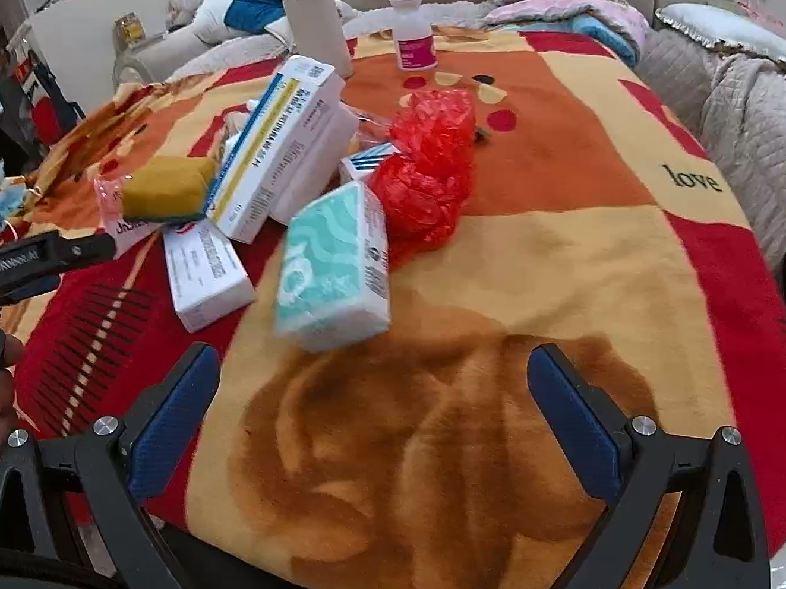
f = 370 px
depth check: the object at pixel (x=572, y=238) vs the object at pixel (x=313, y=18), which is farther
Answer in a sentence. Answer: My answer is the object at pixel (x=313, y=18).
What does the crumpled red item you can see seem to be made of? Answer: It seems to be made of thin, shiny plastic.
For a two-finger grasp, how wide is the crumpled red plastic bag at pixel (x=428, y=172)? Answer in a sentence. Answer: I'd put it at 2 inches.
If you measured the teal tissue pack at pixel (x=332, y=267) with a tape, what would you get along its longest side? Tell me briefly. Answer: 3 inches end to end.
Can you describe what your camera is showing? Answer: My two blue-padded gripper jaws are open over a surface covered with a colourful patterned blanket, where a teal and white packet, several boxes, a red plastic bag and a white bottle are lying or standing.
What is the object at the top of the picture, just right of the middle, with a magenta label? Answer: It is a small white bottle that looks like a pill bottle.
